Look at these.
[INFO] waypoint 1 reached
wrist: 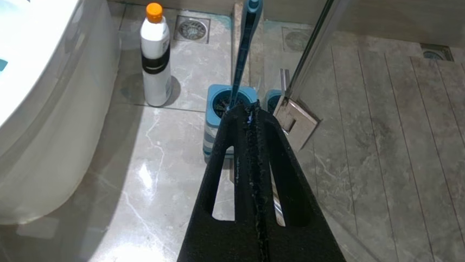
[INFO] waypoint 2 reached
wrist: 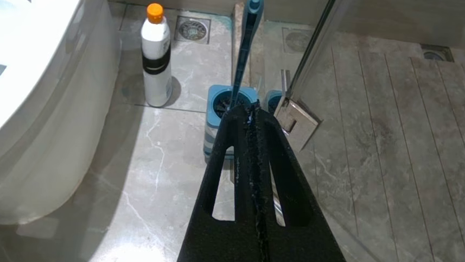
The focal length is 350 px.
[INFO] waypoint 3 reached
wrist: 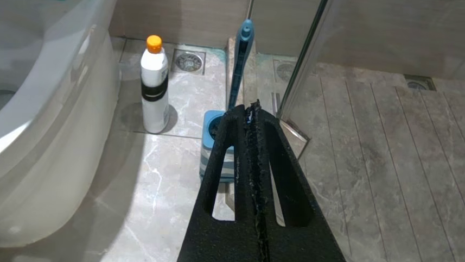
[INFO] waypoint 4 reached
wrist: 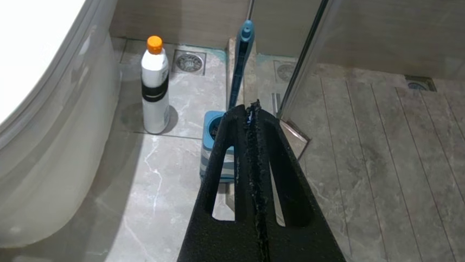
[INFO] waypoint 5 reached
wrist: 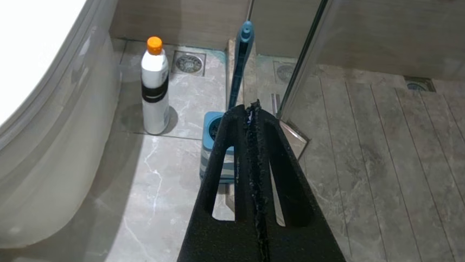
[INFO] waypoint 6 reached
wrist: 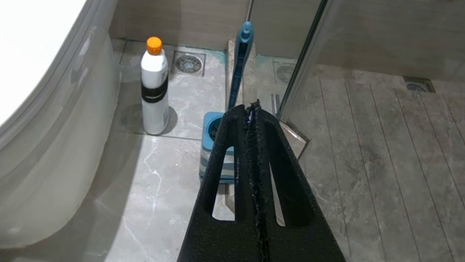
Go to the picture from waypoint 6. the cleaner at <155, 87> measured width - 0.063 meters
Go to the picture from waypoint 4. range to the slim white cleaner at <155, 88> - 0.785 meters
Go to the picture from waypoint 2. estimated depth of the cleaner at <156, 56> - 0.726 meters
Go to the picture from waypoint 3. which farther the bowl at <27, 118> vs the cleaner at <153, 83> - the cleaner
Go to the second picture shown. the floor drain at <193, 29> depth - 1.009 meters
